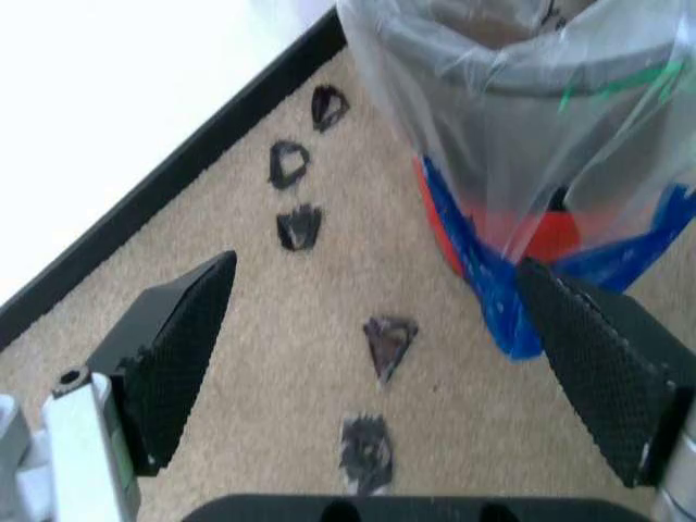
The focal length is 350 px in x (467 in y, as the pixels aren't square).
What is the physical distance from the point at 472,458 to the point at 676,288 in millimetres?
220

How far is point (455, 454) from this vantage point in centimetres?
33.4

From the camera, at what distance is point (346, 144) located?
0.47 metres

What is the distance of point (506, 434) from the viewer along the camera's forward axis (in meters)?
0.33

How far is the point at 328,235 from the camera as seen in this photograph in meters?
0.44

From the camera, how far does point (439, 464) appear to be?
335 millimetres

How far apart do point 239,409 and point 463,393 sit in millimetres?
251

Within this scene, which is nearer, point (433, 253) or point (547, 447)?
point (547, 447)

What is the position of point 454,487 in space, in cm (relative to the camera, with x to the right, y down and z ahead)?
(10.0, 15.5, 32.6)

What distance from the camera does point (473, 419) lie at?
338mm

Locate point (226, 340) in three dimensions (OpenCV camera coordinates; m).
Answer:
(-0.150, 0.072, 0.441)

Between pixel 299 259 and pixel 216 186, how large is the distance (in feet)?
0.55

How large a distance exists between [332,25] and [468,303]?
13.07 inches

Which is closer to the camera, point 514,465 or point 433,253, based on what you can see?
point 514,465

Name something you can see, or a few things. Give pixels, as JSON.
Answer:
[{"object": "translucent bag", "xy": [523, 98]}]

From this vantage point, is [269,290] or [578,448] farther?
[269,290]

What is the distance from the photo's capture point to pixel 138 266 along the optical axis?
0.52 meters

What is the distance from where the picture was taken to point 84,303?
53.2 cm
